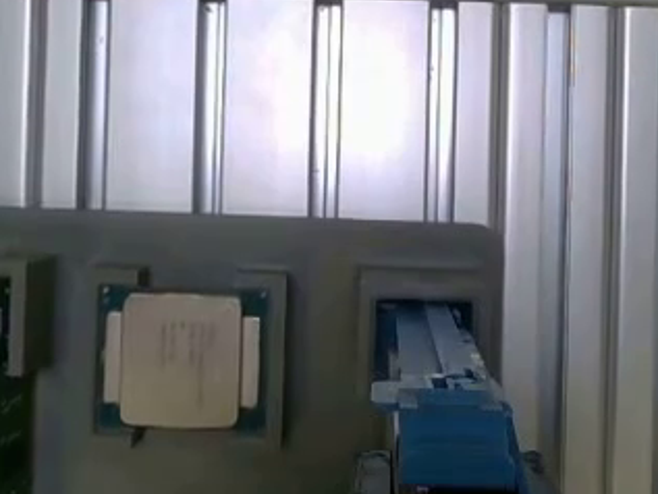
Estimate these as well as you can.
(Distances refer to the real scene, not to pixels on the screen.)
distance from the spot at pixel column 135, row 98 to the spot at pixel column 243, row 270 is roughly 7.0 cm
The estimated distance from the spot at pixel column 115, row 165 to the spot at pixel column 517, row 61 is 14.2 cm.
Relative to the camera, the spot at pixel column 243, row 270 sits at a depth of 27.1 cm.
The depth at the spot at pixel column 268, row 11 is 27.5 cm.
The range from the camera to the spot at pixel column 5, row 96 is 28.1 cm.
The range from the camera to the spot at pixel column 571, row 200 is 27.7 cm.
Measured point to point, the spot at pixel column 268, row 11 and the spot at pixel column 5, row 96 are 9.4 cm apart.
